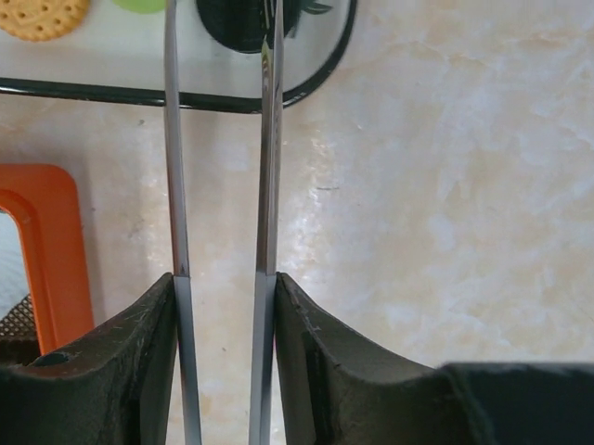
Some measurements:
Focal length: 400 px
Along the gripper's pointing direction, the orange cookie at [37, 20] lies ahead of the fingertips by 10.1 centimetres.
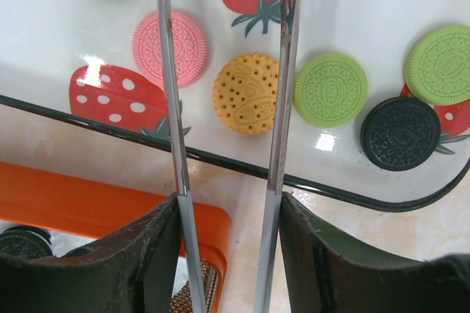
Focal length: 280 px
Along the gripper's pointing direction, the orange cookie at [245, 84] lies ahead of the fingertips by 6.2 centimetres.
